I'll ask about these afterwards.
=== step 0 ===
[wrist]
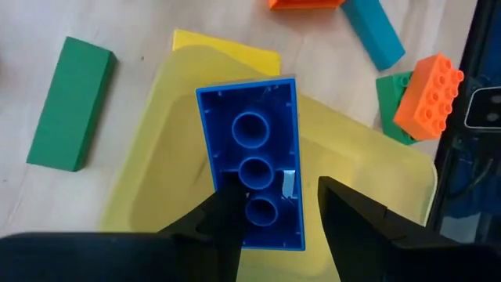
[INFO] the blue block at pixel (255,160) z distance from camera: 3.7 inches
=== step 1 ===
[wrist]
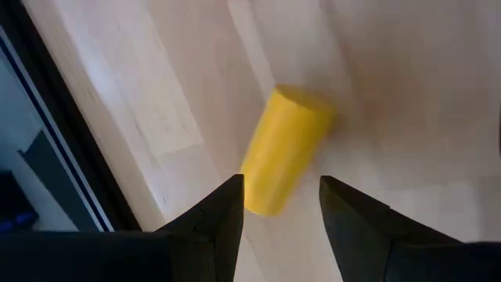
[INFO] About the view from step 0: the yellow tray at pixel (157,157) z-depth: 6.8 inches
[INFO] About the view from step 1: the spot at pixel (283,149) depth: 4.5 inches
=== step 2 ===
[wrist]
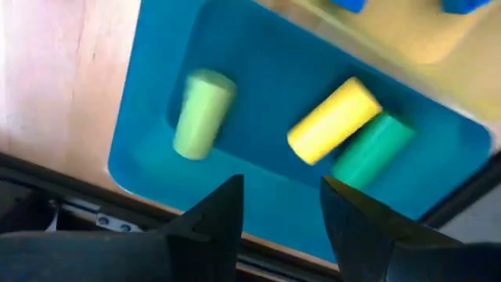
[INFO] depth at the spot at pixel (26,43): 6.9 inches
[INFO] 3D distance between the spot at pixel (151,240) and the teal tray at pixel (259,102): 6.4 inches
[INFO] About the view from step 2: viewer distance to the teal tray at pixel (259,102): 7.5 inches
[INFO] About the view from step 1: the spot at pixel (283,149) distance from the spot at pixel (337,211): 1.5 inches
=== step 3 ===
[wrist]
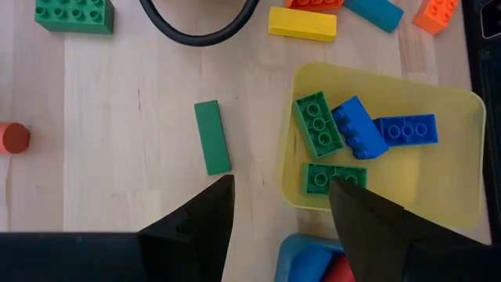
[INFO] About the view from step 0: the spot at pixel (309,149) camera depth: 8.3 inches
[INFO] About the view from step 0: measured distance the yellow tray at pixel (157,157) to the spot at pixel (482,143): 11.8 inches
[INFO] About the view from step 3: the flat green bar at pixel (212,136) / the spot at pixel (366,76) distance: 6.2 inches
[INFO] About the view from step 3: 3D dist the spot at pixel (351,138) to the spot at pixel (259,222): 5.1 inches
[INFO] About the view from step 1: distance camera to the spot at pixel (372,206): 3.0 inches
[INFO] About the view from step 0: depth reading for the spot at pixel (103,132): 6.3 inches
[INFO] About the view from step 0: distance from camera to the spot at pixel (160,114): 6.8 inches
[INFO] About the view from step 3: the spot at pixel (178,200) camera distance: 10.3 inches
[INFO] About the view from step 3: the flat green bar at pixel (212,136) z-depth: 10.1 inches
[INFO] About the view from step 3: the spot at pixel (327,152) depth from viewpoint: 10.2 inches
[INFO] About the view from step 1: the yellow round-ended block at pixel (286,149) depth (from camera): 4.5 inches
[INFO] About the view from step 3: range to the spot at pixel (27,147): 9.8 inches
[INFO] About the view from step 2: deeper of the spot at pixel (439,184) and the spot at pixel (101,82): the spot at pixel (439,184)
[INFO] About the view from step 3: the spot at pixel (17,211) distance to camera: 9.6 inches
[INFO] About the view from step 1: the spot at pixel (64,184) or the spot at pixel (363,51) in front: the spot at pixel (363,51)
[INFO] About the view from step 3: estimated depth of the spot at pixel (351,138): 10.2 inches
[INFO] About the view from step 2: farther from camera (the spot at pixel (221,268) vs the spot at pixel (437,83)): the spot at pixel (437,83)
